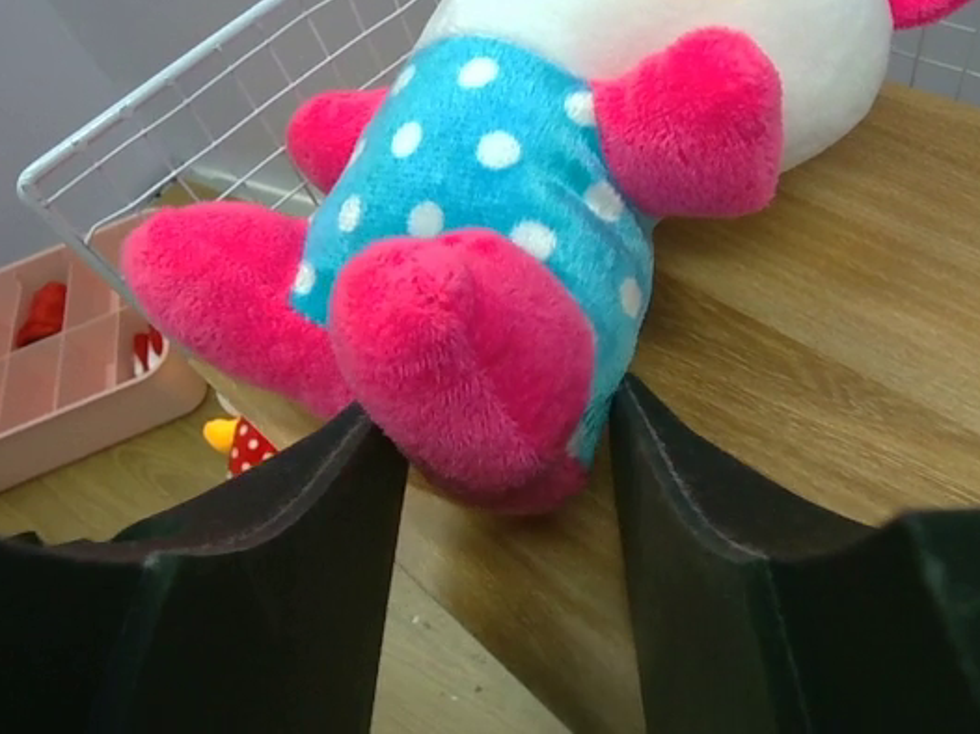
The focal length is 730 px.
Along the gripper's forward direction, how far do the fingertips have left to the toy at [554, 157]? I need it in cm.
About 1.5 cm.
